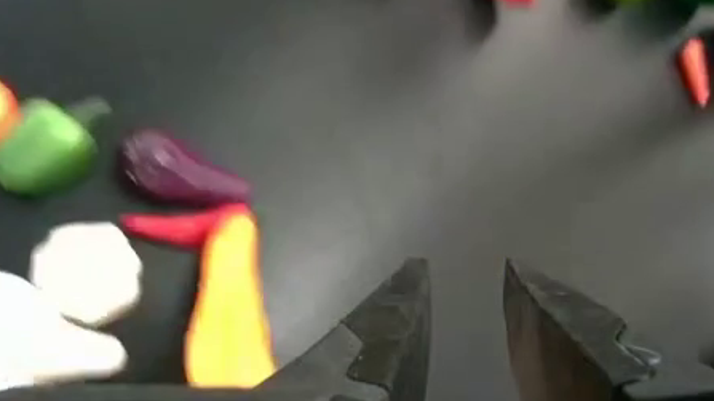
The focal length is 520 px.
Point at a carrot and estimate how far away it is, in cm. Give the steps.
Pixel: (692, 55)
Edge pixels: (690, 39), (698, 106)
Apparent size = √((698 - 690)² + (106 - 39)²) = 67 px
Real size ≈ 6.1 cm
Distance = focal length × real size / apparent size = 520 × 6.1 / 67 = 47.3 cm
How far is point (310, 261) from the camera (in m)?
0.256
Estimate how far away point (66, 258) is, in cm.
19.3
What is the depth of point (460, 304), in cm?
29.1
